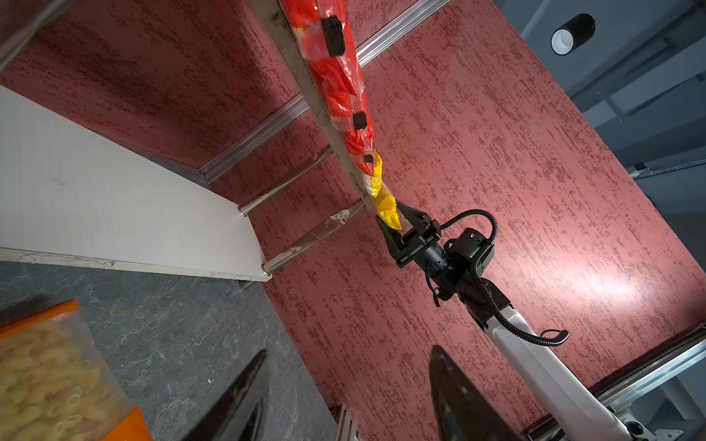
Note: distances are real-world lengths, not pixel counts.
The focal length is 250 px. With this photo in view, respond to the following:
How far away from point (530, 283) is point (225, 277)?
0.722 meters

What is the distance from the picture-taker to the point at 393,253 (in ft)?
1.593

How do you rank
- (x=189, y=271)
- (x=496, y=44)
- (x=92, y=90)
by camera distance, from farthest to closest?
(x=496, y=44)
(x=92, y=90)
(x=189, y=271)

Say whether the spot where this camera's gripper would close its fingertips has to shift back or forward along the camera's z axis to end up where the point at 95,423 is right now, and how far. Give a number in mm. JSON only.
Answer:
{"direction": "forward", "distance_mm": 115}

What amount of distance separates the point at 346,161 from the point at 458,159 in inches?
17.81

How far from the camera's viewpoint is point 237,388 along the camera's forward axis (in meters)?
0.073

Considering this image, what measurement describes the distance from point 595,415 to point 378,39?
0.822 m

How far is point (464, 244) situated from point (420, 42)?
0.567 meters

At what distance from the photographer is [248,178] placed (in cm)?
74.7

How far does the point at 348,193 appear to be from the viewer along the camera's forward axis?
2.326ft

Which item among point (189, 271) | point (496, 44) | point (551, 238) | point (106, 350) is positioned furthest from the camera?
point (496, 44)

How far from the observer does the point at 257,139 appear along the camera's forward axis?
0.728 m

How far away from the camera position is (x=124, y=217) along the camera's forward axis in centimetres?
31.7

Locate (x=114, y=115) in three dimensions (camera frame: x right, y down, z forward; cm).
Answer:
(-43.2, -17.8, 45.3)

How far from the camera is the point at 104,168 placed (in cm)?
33.1

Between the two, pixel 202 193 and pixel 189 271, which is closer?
pixel 189 271

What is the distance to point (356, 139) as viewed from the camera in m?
0.235

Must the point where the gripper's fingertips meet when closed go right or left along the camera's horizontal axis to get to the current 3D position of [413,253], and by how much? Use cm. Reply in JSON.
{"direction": "right", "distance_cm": 11.9}

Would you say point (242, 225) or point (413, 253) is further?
point (242, 225)

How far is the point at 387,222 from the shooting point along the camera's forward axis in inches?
17.64

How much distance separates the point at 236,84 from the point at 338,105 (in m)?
0.477

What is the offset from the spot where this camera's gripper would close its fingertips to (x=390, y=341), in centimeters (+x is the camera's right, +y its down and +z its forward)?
(10.8, 26.1, 57.8)

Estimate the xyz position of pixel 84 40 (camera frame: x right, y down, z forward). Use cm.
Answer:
(-37.1, -23.3, 34.4)

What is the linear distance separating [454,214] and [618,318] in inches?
18.08

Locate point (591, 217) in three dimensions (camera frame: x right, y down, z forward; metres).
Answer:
(0.619, -0.005, 0.636)

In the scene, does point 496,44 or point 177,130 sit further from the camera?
point 496,44

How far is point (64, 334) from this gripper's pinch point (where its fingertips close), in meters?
0.297
